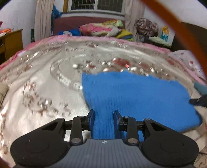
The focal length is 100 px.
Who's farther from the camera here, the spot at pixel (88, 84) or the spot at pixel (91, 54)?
spot at pixel (91, 54)
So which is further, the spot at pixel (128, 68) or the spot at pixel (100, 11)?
spot at pixel (100, 11)
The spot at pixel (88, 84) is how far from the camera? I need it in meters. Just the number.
0.242
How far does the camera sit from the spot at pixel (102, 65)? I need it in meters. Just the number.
0.399
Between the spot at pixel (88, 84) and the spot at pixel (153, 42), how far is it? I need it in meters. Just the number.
1.673
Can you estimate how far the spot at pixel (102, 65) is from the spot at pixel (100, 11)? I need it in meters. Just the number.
2.075
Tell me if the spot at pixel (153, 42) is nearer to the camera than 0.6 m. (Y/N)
N
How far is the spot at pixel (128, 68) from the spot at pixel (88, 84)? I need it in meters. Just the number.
0.235
